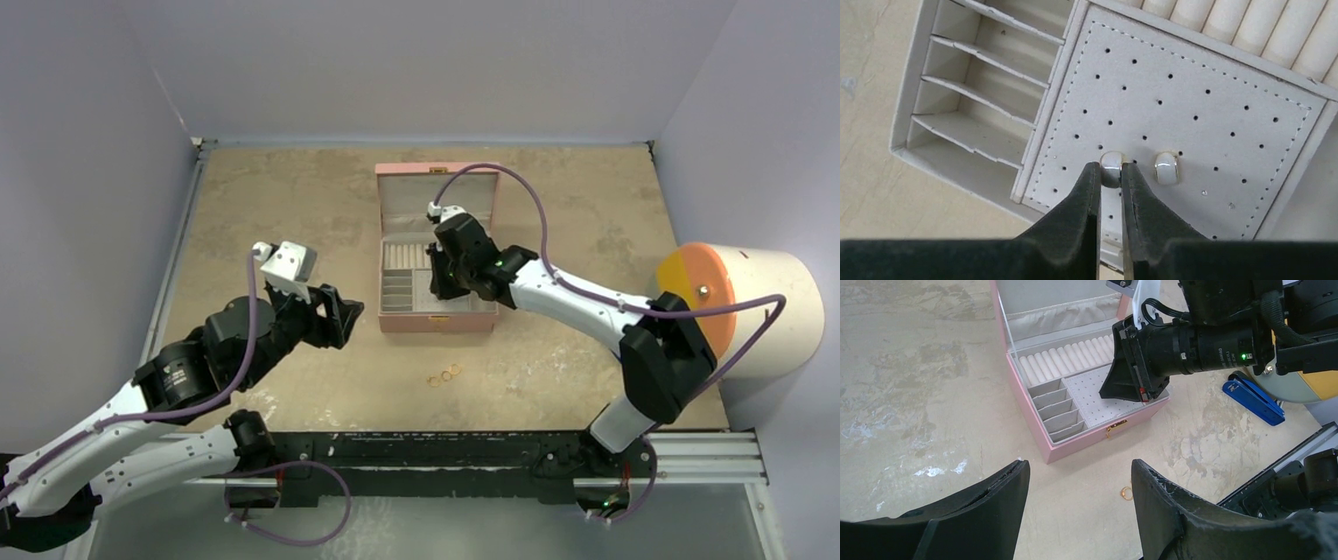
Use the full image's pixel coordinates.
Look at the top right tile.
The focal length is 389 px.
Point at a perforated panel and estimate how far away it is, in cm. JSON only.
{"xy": [1195, 89], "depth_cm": 15.7}
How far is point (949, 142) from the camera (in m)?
0.197
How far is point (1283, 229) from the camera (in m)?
0.193
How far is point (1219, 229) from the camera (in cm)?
16.6
